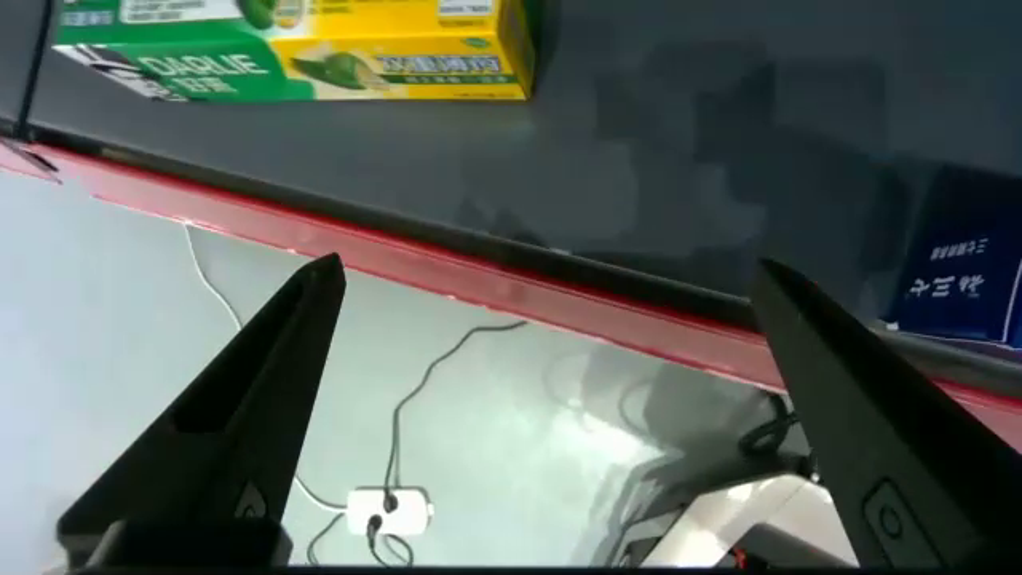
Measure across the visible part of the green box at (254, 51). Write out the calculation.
True span ~ 18.7 cm
Edge pixels: (59, 51), (534, 51)
Apparent span = 534 - 59 = 475 px
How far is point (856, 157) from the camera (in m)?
0.178
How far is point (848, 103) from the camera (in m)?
0.179
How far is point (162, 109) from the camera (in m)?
0.245
